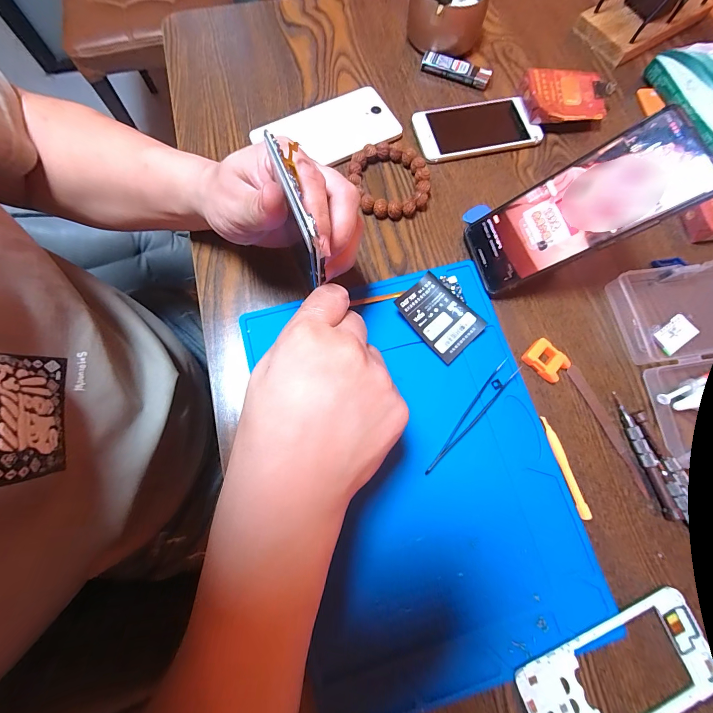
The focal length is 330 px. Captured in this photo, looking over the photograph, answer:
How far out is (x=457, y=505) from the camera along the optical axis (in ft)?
0.863

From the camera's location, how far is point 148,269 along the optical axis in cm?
56.9

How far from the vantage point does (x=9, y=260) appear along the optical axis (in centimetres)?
23.5

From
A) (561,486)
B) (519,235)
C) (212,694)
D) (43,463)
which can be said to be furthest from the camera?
(519,235)

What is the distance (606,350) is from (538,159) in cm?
22.2

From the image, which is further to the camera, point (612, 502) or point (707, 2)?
point (707, 2)

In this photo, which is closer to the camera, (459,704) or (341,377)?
(341,377)

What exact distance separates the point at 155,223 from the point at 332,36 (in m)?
0.326

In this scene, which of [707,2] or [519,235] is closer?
[519,235]

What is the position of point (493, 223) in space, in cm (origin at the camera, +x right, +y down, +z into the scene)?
(12.9, -12.4, 30.6)

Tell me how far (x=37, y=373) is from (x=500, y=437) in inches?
14.78

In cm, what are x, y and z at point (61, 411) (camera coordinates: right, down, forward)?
(-24.4, 4.6, 27.1)

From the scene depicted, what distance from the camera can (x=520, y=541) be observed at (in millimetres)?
257

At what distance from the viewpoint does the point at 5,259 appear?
0.232 metres

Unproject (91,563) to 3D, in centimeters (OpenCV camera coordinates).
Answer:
(-20.2, 15.7, 25.0)

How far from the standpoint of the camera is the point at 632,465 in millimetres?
275

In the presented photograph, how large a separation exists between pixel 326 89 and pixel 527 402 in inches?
16.07

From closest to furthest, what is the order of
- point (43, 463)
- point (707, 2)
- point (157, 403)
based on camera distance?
point (43, 463), point (157, 403), point (707, 2)

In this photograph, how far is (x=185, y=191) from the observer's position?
9.91 inches

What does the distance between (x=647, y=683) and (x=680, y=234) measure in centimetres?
39.7

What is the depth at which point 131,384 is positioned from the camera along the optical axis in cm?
33.6

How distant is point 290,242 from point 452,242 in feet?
0.526

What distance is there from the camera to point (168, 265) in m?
0.578
